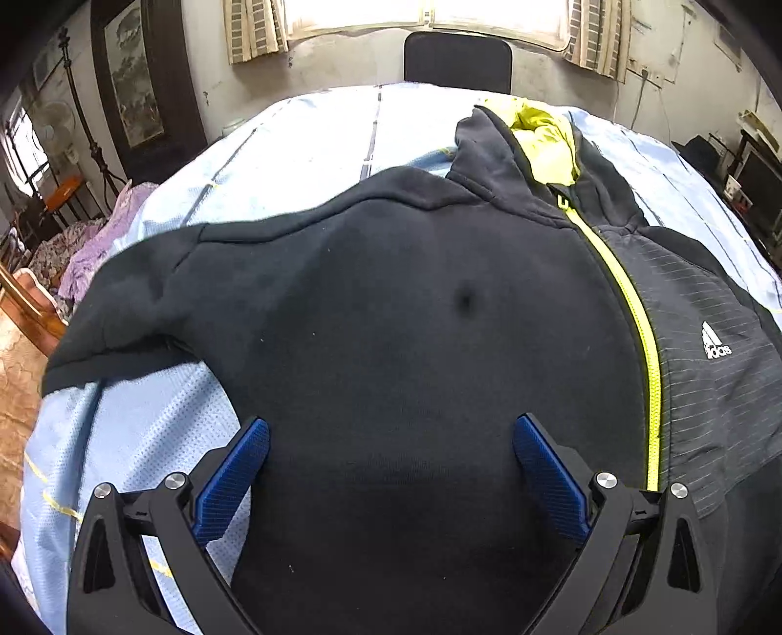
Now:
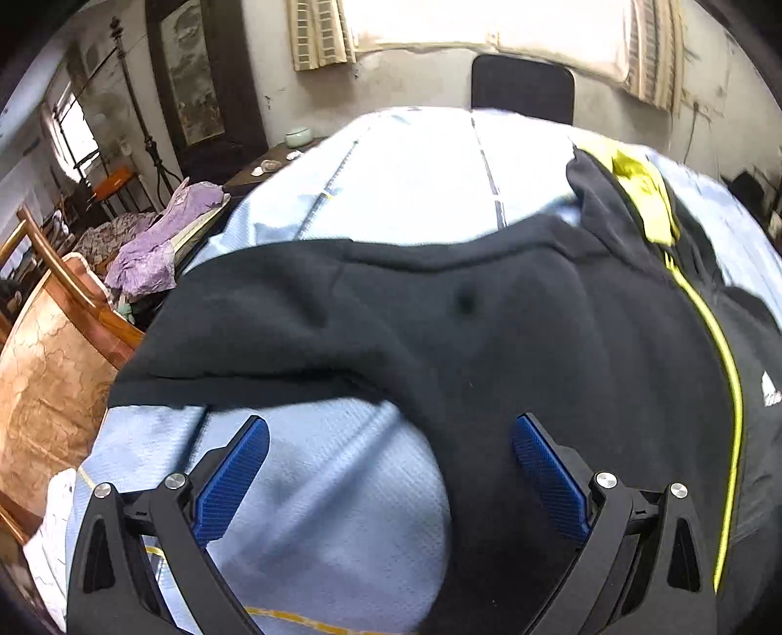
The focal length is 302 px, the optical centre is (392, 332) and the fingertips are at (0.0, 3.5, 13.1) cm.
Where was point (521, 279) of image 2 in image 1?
[345, 234]
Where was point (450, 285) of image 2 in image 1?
[280, 250]
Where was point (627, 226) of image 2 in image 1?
[508, 171]
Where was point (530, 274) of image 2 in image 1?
[354, 228]
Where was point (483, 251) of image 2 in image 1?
[317, 213]
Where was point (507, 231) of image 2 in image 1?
[349, 190]
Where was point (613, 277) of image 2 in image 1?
[477, 223]
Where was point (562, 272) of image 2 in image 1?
[401, 222]
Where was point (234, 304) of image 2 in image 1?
[113, 291]
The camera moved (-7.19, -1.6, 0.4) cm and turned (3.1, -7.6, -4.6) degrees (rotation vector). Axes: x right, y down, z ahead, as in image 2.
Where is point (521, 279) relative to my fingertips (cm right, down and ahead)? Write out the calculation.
Same point in image 1: (345, 234)
Lens distortion: too large to triangulate
Depth by eye ≈ 15.0 cm
Right of the camera ≈ 7.0 cm
Down from the camera ≈ -2.8 cm
Offset = (right, down, depth) − fingertips = (7.0, -2.8, 15.0) − (0.0, 3.5, 13.1) = (7.0, -6.3, 1.9) cm
Would closing now pinch that exact spot? no
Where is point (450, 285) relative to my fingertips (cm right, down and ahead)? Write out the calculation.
Same point in image 1: (280, 250)
Lens distortion: too large to triangulate
Depth by eye ≈ 16.0 cm
Right of the camera = (x − centre x) × depth / focal length = (450 − 392) × 16.0 / 302 = 3.1 cm
Down from the camera = (y − centre y) × depth / focal length = (285 − 332) × 16.0 / 302 = -2.5 cm
Offset = (right, down, depth) − fingertips = (3.1, -2.5, 16.0) − (0.0, 3.5, 13.1) = (3.1, -6.0, 2.9) cm
Would closing now pinch that exact spot? no
